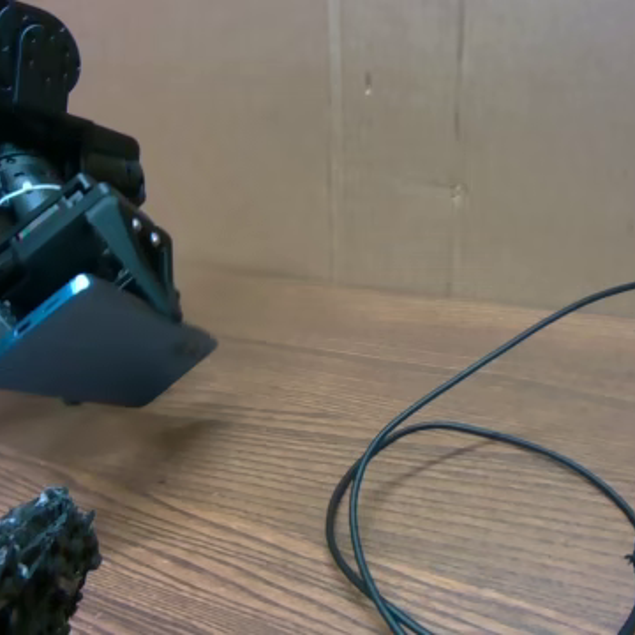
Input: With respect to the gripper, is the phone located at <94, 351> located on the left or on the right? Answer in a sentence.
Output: The answer is left.
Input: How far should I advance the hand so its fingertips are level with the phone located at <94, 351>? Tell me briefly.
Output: Around 201 millimetres to go.
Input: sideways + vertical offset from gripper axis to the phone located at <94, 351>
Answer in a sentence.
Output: Go 153 millimetres left and 76 millimetres down.
